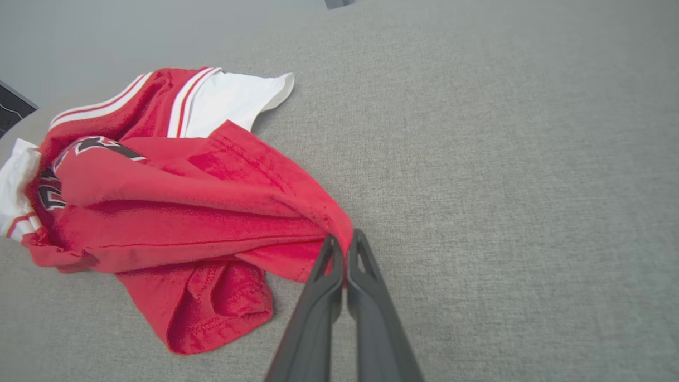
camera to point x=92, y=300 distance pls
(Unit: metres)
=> Maybe 0.187 m.
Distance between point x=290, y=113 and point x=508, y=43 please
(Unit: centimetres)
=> Roughly 17.4 cm in a straight line.
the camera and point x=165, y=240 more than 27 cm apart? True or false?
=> False
